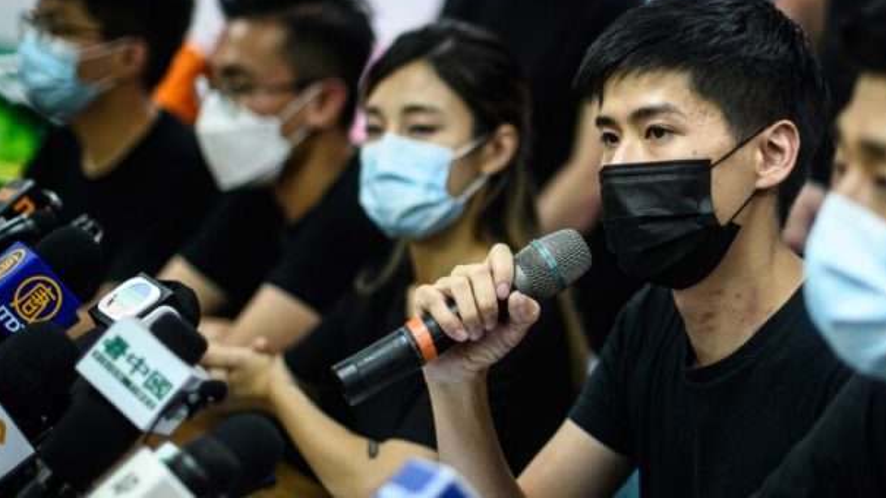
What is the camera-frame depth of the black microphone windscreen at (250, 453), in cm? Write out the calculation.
Edge pixels: (246, 412), (246, 497)
Real size parallel to the image plane ≈ 6.2 cm
Size in pixels = 497 - 412 = 85 px
Focal length ≈ 3550 px
Distance = focal length × real size / size in pixels = 3550 × 6.2 / 85 = 258.9 cm
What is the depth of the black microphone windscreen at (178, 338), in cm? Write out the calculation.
Edge pixels: (156, 319), (202, 357)
Real size parallel to the image plane ≈ 4.4 cm
Size in pixels = √((202 - 156)² + (357 - 319)²) = 60 px
Distance = focal length × real size / size in pixels = 3550 × 4.4 / 60 = 260.3 cm
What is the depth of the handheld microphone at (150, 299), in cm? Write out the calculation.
Edge pixels: (89, 310), (201, 310)
Real size parallel to the image plane ≈ 8.7 cm
Size in pixels = 201 - 89 = 112 px
Distance = focal length × real size / size in pixels = 3550 × 8.7 / 112 = 275.8 cm
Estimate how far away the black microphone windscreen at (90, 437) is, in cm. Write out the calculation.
Edge pixels: (114, 406), (53, 476)
Real size parallel to the image plane ≈ 6.9 cm
Size in pixels = √((114 - 53)² + (476 - 406)²) = 93 px
Distance = focal length × real size / size in pixels = 3550 × 6.9 / 93 = 263.4 cm
